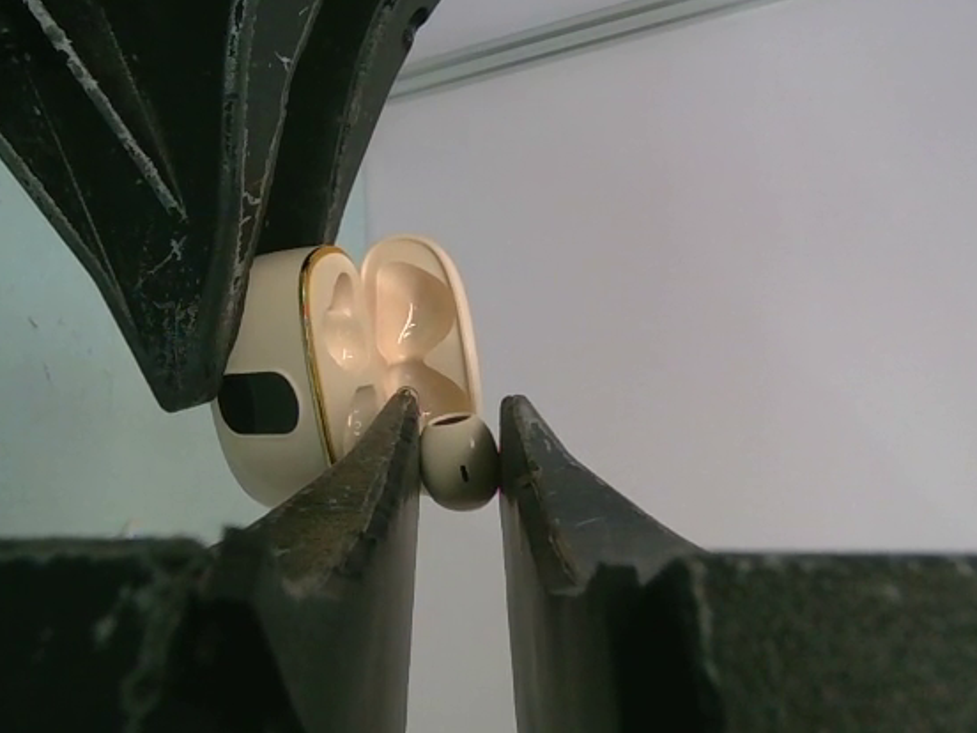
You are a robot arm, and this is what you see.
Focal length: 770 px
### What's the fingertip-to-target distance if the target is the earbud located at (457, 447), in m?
I estimate 0.018 m.

